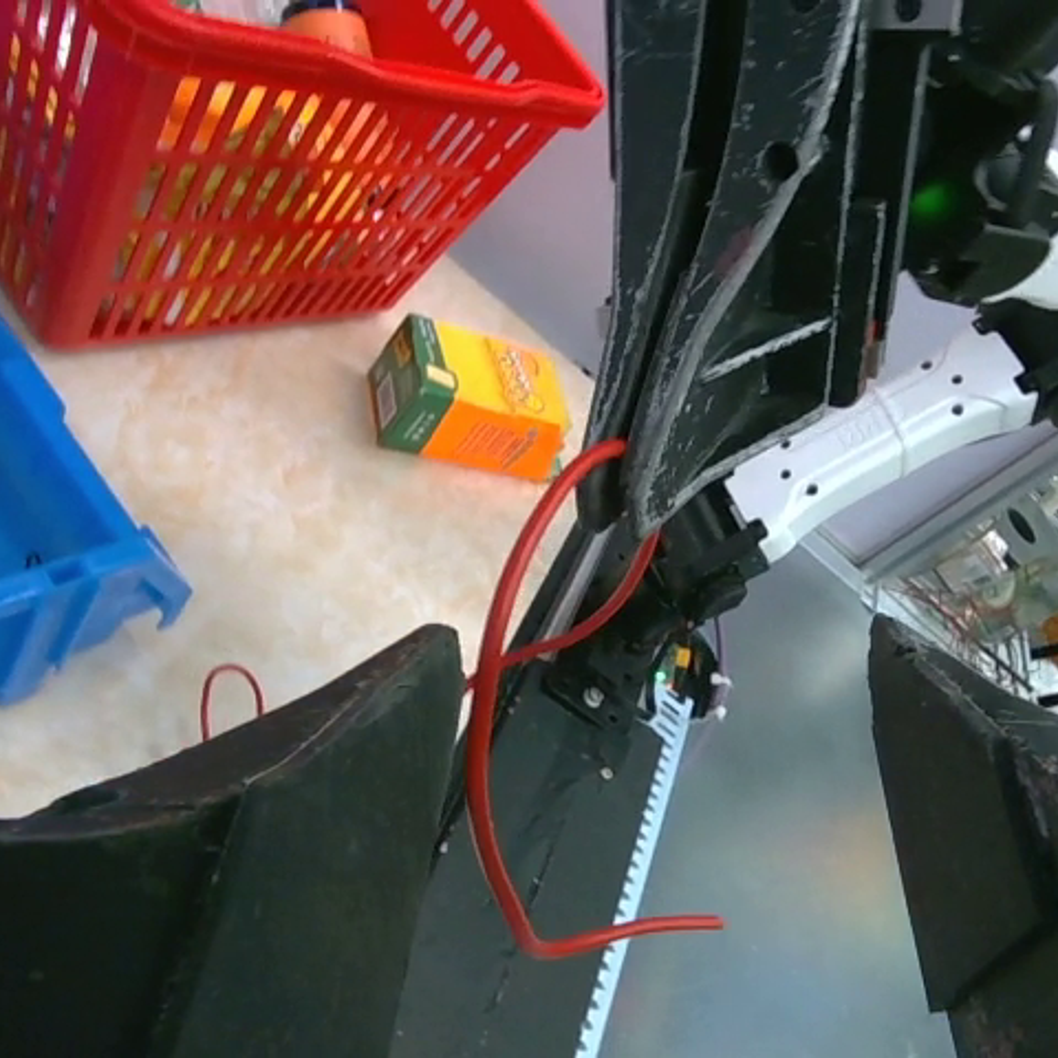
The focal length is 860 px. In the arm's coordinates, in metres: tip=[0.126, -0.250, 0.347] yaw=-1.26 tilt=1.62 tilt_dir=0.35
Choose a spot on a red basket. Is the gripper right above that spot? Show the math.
Red basket: at (162, 170)
Where the gripper would land: (153, 1034)
Error right in the picture ≈ -0.158 m
Error up in the picture ≈ 0.302 m
Picture right, in the arm's axes = (cos(yaw), sin(yaw)) = (cos(-1.26), sin(-1.26)) = (0.306, -0.952)
Picture up, in the arm's axes = (-sin(yaw), cos(yaw)) = (0.952, 0.306)
Move = error right × picture right + error up × picture up = -0.158 × (0.306, -0.952) + 0.302 × (0.952, 0.306) = (0.239, 0.243) m
Goal = tip + move = (0.126, -0.250) + (0.239, 0.243) = (0.365, -0.007) m
Distance to move = √(0.239² + 0.243²) = 0.341 m
Lined up (within 0.02 m)? 0.341 ≥ 0.02, so no
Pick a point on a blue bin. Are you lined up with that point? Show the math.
Blue bin: at (49, 567)
Where the gripper would land: (153, 1034)
Error right in the picture ≈ -0.110 m
Error up in the picture ≈ 0.112 m
Picture right, in the arm's axes = (cos(yaw), sin(yaw)) = (cos(-1.26), sin(-1.26)) = (0.306, -0.952)
Picture up, in the arm's axes = (-sin(yaw), cos(yaw)) = (0.952, 0.306)
Move = error right × picture right + error up × picture up = -0.110 × (0.306, -0.952) + 0.112 × (0.952, 0.306) = (0.073, 0.139) m
Goal = tip + move = (0.126, -0.250) + (0.073, 0.139) = (0.199, -0.111) m
Distance to move = √(0.073² + 0.139²) = 0.157 m
Lined up (within 0.02 m)? 0.157 ≥ 0.02, so no
